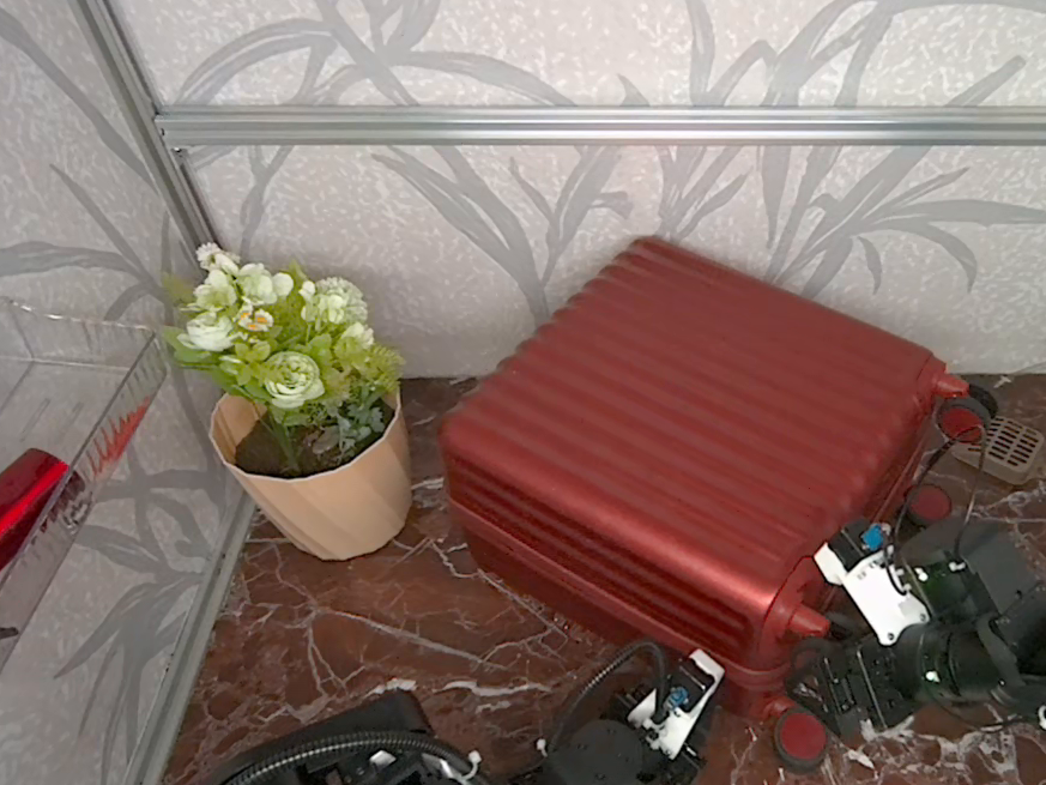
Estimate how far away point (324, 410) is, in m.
0.95
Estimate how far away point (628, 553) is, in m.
0.79
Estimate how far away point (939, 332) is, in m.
1.22
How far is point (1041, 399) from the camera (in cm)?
121.9
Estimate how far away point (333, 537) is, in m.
0.99
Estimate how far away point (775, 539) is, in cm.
77.5
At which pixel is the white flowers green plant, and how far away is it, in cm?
(324, 380), 87.2 cm
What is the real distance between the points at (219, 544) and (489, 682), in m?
0.44
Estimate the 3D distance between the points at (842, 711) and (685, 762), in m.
0.17
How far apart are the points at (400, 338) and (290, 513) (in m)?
0.36
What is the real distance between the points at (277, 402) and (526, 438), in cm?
23.9
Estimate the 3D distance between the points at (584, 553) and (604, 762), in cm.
21.5
